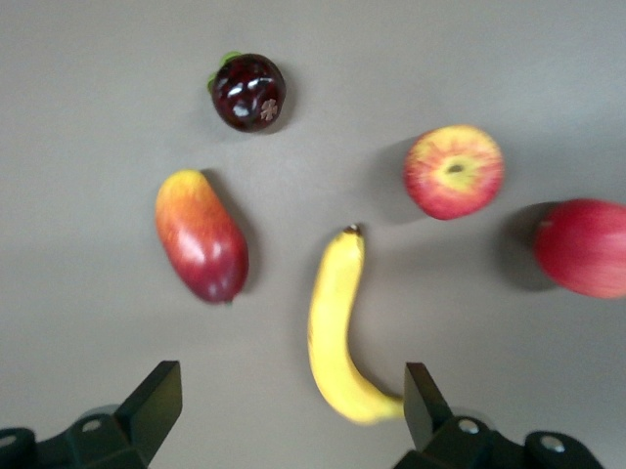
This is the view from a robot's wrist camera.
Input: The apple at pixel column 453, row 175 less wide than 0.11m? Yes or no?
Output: Yes.
